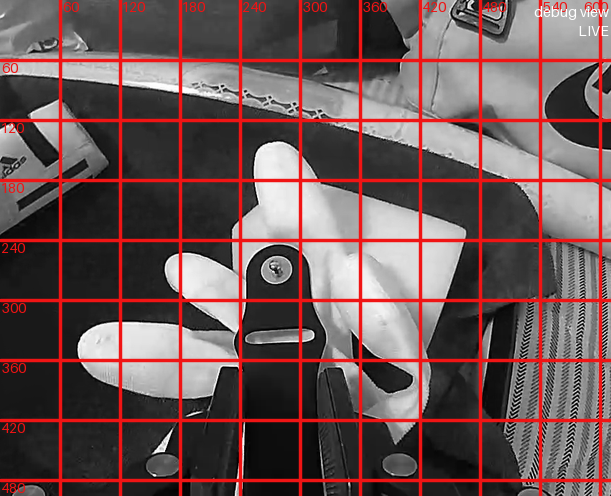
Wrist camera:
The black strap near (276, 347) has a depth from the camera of 12.6 centimetres.
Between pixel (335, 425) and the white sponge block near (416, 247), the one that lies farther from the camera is the white sponge block near (416, 247).
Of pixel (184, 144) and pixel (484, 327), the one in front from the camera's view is pixel (484, 327).
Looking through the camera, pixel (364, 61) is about 30.2 centimetres away.
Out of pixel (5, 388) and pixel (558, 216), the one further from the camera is pixel (558, 216).
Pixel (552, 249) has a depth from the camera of 21.7 centimetres.
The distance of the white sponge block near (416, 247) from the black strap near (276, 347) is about 6.0 centimetres.
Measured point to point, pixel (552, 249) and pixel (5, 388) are 27.9 centimetres apart.
